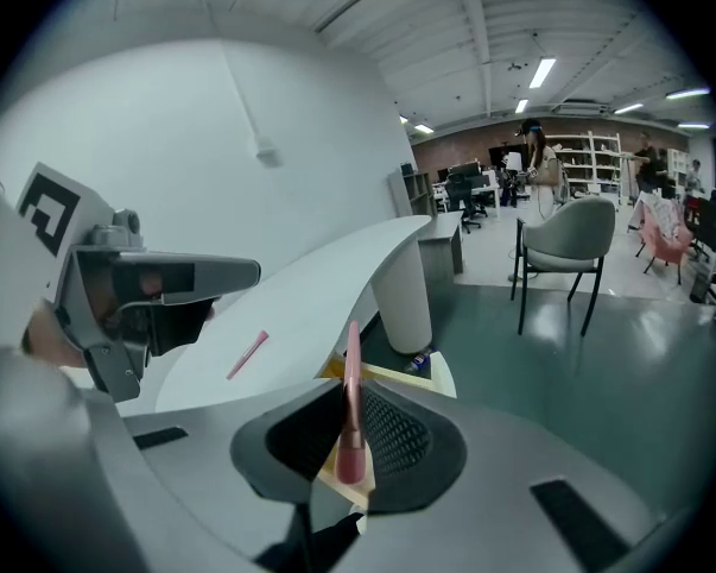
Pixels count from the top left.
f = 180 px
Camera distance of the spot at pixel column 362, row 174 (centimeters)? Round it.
123 centimeters
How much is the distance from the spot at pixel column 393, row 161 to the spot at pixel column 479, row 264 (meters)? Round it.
1.63 meters
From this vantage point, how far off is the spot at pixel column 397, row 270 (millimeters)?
780 millimeters
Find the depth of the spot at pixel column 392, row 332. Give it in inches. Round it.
40 inches
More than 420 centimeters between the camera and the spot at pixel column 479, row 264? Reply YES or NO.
NO
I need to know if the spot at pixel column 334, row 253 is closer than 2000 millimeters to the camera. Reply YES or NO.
YES
